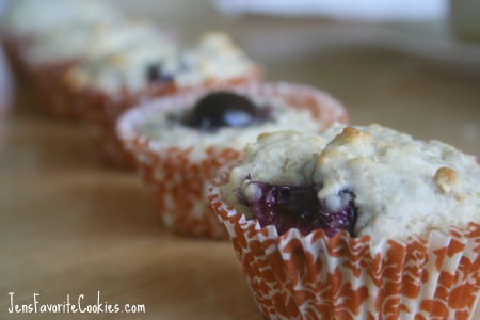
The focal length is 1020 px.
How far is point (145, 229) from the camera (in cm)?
30.9
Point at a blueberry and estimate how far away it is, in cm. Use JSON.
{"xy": [300, 209], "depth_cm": 23.7}
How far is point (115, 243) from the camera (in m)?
0.299
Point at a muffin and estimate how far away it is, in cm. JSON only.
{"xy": [211, 141], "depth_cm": 29.4}
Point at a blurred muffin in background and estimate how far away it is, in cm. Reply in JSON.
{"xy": [152, 79], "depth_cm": 36.2}
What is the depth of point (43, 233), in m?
0.309
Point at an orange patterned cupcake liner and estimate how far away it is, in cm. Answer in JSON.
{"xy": [203, 164], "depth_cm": 29.2}
